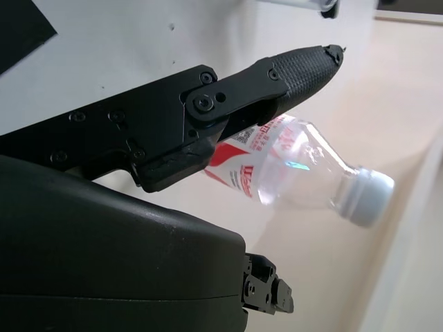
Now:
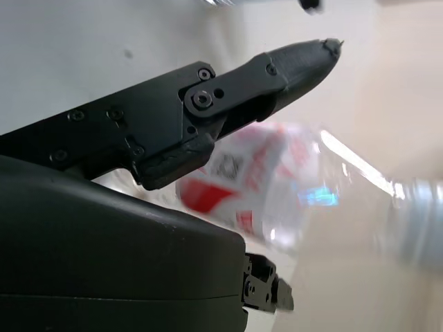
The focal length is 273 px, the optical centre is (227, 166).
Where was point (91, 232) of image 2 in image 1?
on the gripper
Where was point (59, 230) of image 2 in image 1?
on the gripper
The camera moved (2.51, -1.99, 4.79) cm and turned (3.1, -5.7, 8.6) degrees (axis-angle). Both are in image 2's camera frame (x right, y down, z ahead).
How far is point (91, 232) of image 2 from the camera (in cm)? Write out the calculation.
Match in image 1: it moves with the camera, so can't triangulate
Estimated depth ~ 5.4 cm
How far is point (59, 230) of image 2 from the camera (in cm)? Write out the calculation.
Match in image 1: it moves with the camera, so can't triangulate
Estimated depth ~ 5.0 cm
